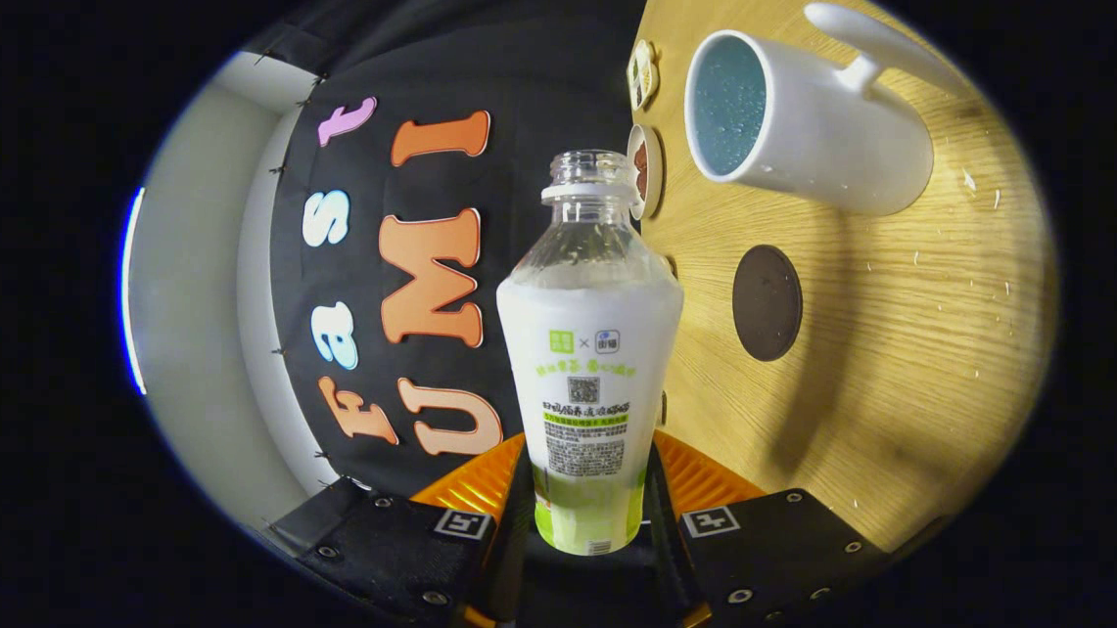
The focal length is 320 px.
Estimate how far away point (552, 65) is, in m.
0.655
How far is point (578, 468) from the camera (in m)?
0.097
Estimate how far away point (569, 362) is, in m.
0.085
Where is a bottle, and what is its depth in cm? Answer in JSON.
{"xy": [587, 298], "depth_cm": 8.0}
